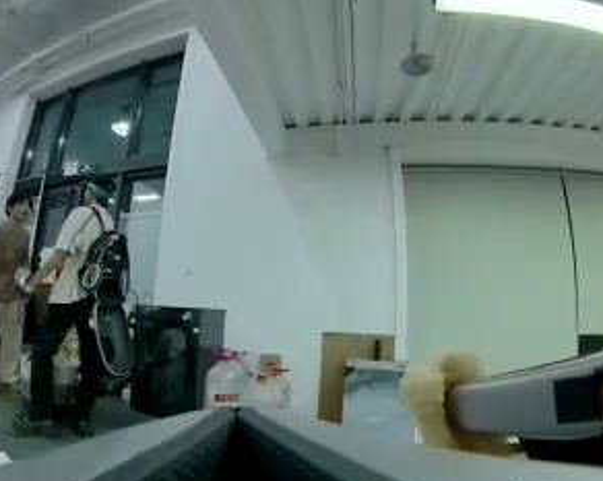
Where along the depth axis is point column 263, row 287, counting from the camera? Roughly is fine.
About 9 ft.
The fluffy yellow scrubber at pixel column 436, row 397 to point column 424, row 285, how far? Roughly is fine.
~9 ft
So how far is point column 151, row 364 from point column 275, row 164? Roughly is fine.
approx 7 ft
